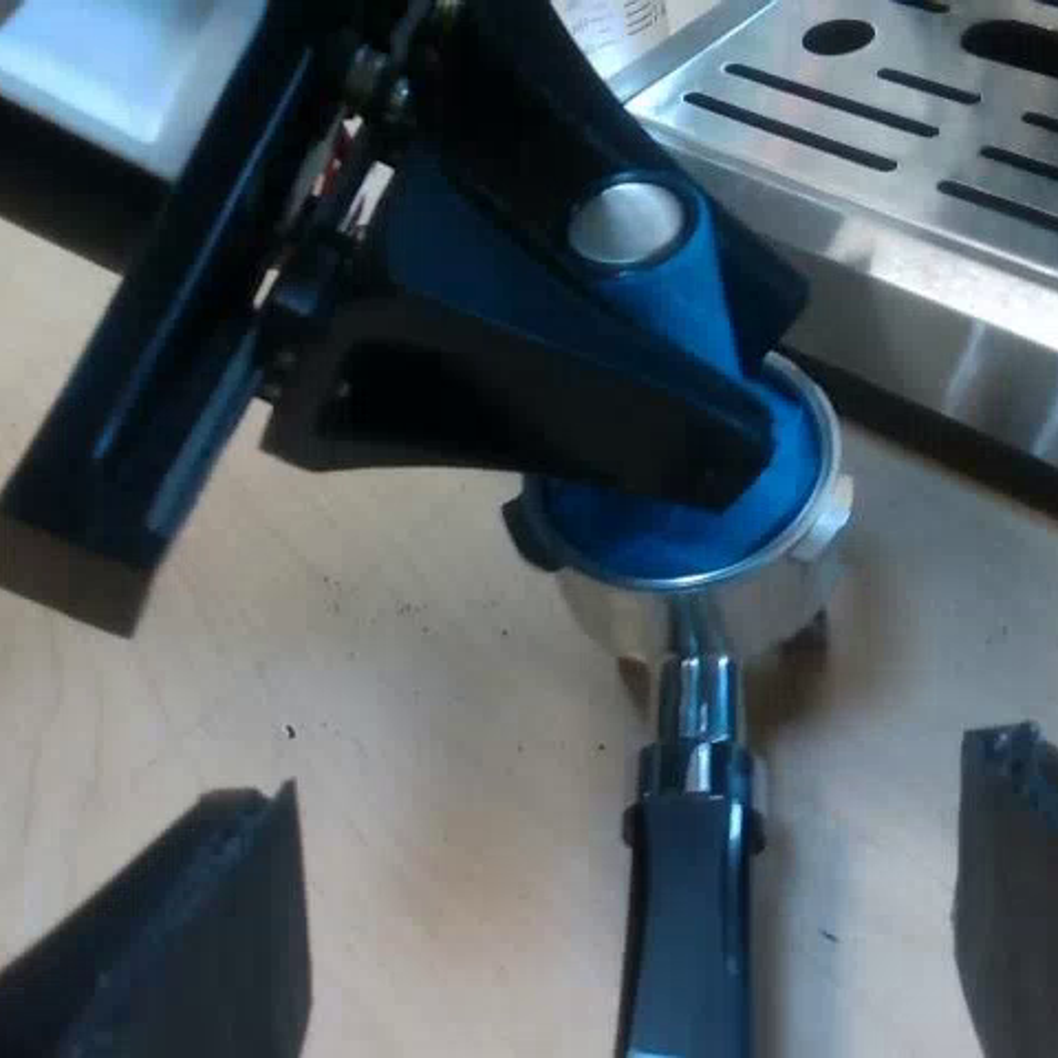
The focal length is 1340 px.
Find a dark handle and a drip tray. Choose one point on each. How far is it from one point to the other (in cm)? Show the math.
Dark handle: pixel (688, 915), depth ≈ 22.7 cm
Drip tray: pixel (1026, 197), depth ≈ 29.6 cm
Gap in the image plane ≈ 15.9 cm
Depth gap = 29.6 - 22.7 = 6.9 cm
Straight-line distance = √(gap in the image plane² + depth gap²) = √(15.9² + 6.9²) = 17.3 cm
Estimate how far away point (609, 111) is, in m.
0.224
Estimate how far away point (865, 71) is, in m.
0.341
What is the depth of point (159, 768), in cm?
30.8
